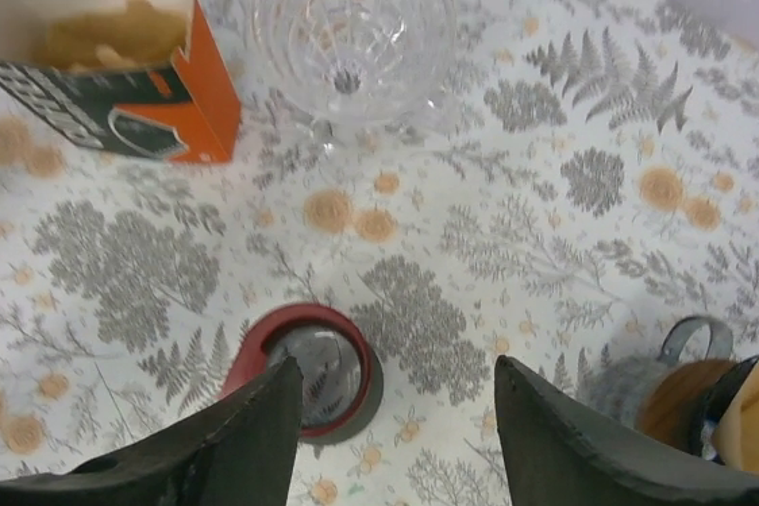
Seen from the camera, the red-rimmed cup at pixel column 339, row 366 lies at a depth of 411 mm.
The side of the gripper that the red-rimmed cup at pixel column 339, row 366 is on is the left.
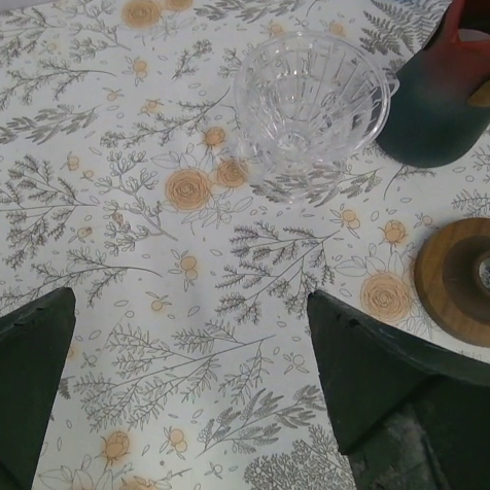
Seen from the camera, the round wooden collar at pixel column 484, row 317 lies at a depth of 291 mm.
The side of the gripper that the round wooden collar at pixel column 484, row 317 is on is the right.
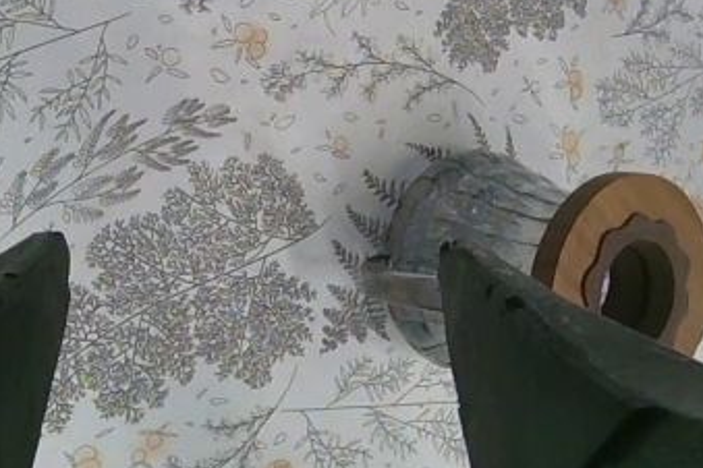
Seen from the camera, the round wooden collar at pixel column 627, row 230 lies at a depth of 322 mm.
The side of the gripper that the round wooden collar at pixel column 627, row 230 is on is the right.
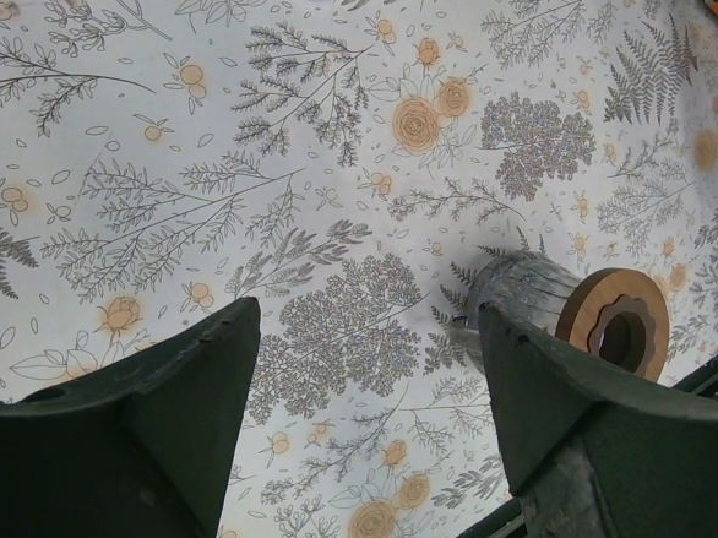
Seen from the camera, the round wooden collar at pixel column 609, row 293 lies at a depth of 300 mm.
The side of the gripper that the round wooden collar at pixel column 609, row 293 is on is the right.
